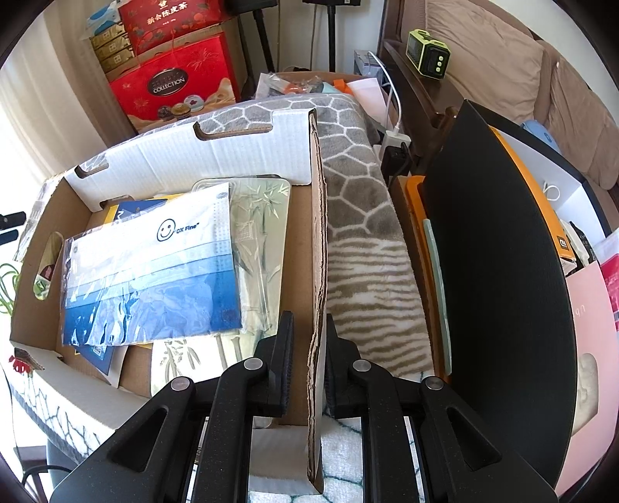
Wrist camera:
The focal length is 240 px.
**From this vantage point, how far off is the black board at pixel (503, 290) (cm)? Round it. Leave out the unit.**
11

**Find how much deeper point (257, 176) is than point (188, 391) in this image. Give it in cm. Round it. Leave out the unit.**
10

**Could you estimate how far the silver bamboo-print packet at pixel (263, 209) is from the camera (cm)? Round it. Leave out the unit.**
15

**If I'm looking through this camera, how far away is point (460, 336) (cm)? Round it. Leave out the unit.**
14

**Now find how far the silver bamboo-print packet at pixel (263, 209) is from point (236, 139). Give it in cm. Round it. Leave out the unit.**
5

**Estimate depth: point (482, 196). Give it in cm. Round it. Leave out the unit.**
13

**What's the z-distance of point (236, 139) from the camera (cm)? Round it. Leave out the unit.**
13

**In this picture, how far from the camera is point (256, 274) (cm)? Round it. Leave out the unit.**
13

